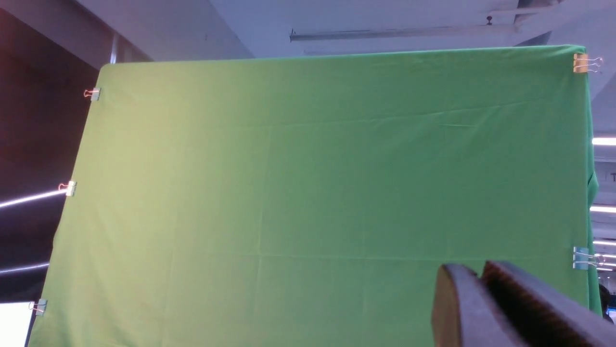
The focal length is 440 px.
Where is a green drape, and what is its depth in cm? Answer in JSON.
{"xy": [313, 192], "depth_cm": 78.7}
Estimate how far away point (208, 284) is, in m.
0.806
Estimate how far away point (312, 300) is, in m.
0.743
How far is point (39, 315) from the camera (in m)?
0.878
